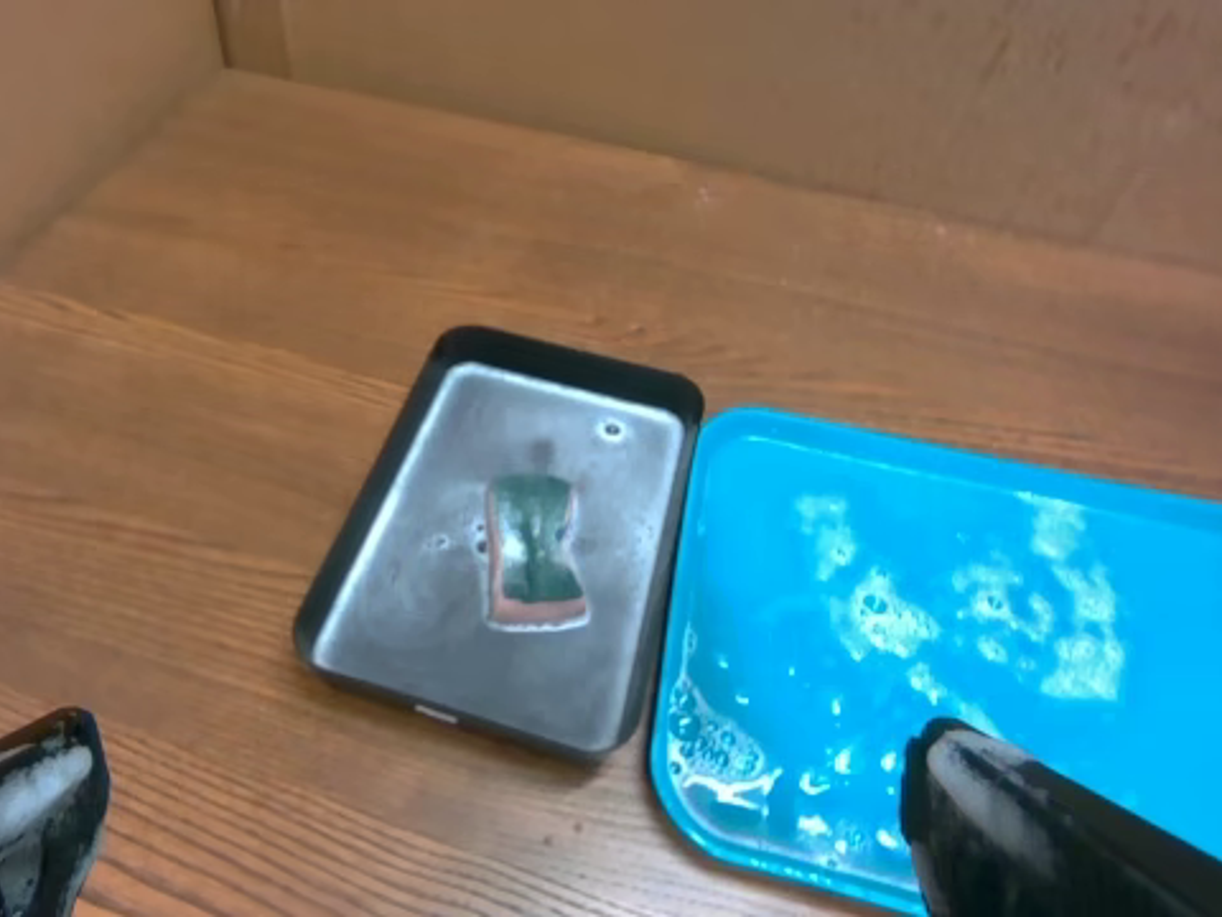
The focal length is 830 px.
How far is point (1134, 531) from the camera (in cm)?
53.9
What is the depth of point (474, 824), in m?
0.41
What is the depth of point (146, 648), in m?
0.46
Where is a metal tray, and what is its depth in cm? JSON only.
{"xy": [523, 406], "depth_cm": 57.7}
